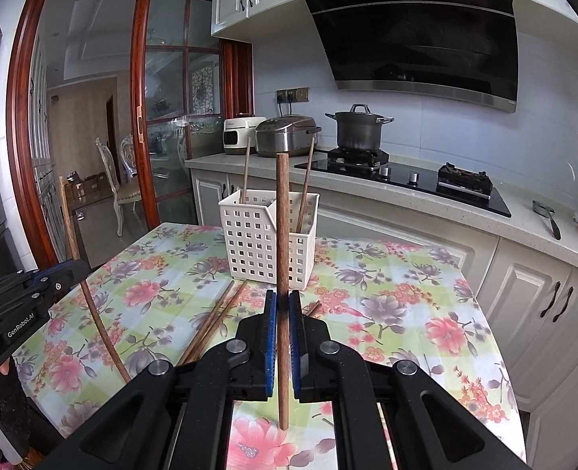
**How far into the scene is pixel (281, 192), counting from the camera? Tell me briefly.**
Relative to the camera, pixel (281, 192) sits at a depth of 12.0 cm.

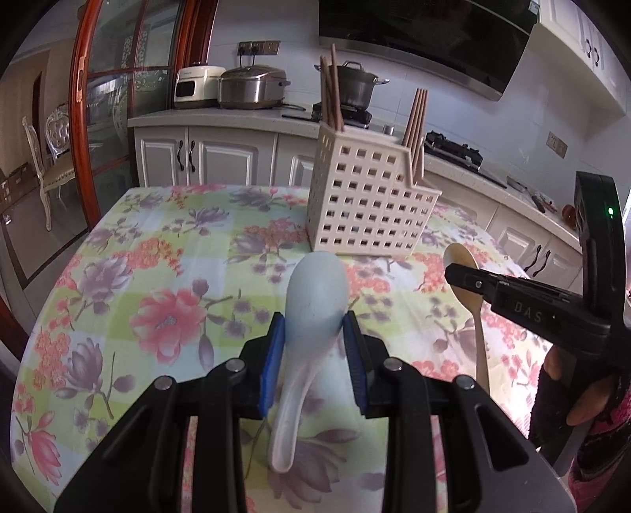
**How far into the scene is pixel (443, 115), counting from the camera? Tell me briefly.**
Relative to the camera, pixel (443, 115) sits at a depth of 93.0 cm.

